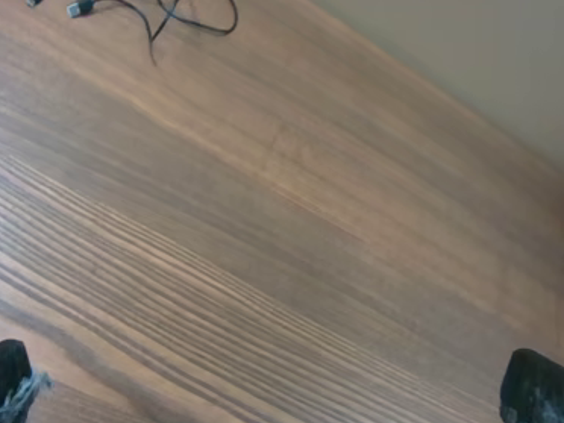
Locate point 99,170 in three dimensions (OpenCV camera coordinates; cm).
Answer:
(-17.5, -3.9, 46.7)

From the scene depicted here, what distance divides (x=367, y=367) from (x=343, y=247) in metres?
0.133

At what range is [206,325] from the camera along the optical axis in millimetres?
449

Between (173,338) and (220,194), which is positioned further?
(220,194)

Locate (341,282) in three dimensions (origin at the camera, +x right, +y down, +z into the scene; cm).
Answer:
(6.5, 7.8, 54.4)

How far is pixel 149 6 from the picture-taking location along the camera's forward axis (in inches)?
23.51

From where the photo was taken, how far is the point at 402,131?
728 mm

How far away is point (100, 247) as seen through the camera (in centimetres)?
43.4

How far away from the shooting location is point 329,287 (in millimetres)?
533

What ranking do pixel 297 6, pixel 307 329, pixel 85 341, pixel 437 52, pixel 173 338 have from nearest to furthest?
pixel 85 341 < pixel 173 338 < pixel 307 329 < pixel 297 6 < pixel 437 52

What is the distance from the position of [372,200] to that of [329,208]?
7.1 cm

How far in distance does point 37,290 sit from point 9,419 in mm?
340

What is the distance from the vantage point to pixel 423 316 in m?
0.580

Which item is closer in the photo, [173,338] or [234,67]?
[173,338]

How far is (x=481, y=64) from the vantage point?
2.623ft

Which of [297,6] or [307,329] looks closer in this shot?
[307,329]

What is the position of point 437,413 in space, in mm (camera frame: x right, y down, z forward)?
(164, 213, 526)

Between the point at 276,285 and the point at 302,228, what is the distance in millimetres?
81

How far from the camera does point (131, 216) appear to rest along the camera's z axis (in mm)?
461

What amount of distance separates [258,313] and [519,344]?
368 millimetres

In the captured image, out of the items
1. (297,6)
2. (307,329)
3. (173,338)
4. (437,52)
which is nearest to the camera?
(173,338)

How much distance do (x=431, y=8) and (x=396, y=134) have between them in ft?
0.694

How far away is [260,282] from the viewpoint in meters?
0.496
